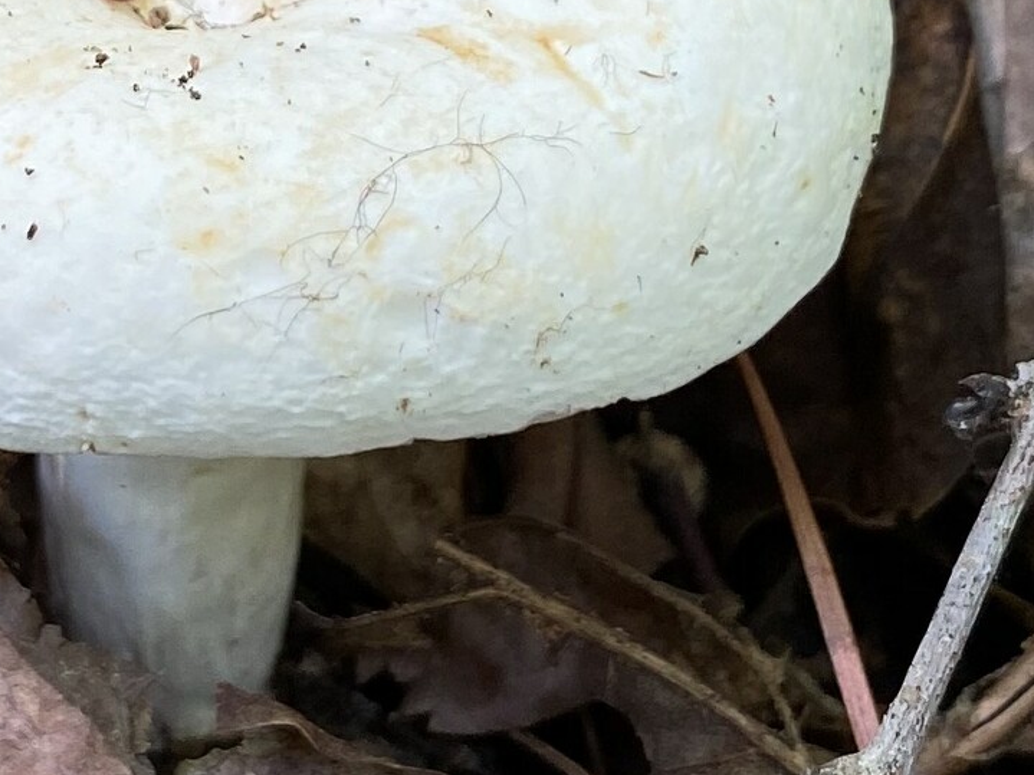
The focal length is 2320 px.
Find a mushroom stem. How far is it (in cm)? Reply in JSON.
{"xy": [174, 565], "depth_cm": 19.1}
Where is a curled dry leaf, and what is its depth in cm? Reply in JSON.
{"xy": [921, 124], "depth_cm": 20.9}
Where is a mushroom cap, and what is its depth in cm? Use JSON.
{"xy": [328, 39], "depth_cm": 16.1}
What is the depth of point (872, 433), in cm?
20.6
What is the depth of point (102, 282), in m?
0.152
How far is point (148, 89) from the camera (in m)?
0.157
